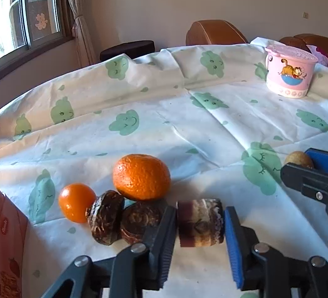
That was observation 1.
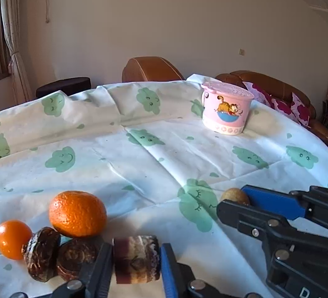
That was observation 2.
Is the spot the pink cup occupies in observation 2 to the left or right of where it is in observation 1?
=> Left
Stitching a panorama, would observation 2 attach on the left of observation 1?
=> No
